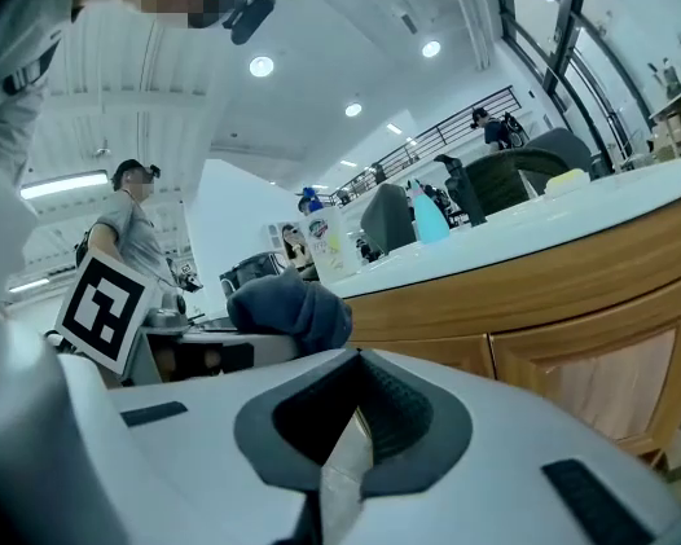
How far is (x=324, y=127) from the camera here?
16.171 ft

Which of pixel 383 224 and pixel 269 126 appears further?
pixel 269 126

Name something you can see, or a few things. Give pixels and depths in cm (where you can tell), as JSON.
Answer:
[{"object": "cabinet doors", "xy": [585, 372]}, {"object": "cloth", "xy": [293, 311], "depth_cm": 16.3}]

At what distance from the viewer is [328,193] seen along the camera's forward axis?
6770mm

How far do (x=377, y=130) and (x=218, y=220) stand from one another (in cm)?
543.1

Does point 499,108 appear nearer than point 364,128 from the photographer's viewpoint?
Yes

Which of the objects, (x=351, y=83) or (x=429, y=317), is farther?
(x=351, y=83)

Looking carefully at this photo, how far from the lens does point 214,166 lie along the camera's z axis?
3.424 metres

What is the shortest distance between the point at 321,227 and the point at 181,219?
394.1 cm

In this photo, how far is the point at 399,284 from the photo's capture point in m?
0.226

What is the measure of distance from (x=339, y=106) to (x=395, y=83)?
67.14 inches

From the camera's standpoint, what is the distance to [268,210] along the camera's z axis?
411.4 cm

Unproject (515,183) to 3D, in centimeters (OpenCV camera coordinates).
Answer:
(58.1, -29.4, 46.4)

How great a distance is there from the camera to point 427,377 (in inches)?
2.86

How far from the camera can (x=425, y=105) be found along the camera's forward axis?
427.7cm

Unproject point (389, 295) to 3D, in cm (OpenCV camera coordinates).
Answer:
(6.0, 3.0, 24.0)

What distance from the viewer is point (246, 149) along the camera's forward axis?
493.7 centimetres

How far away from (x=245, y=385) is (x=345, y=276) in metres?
0.310
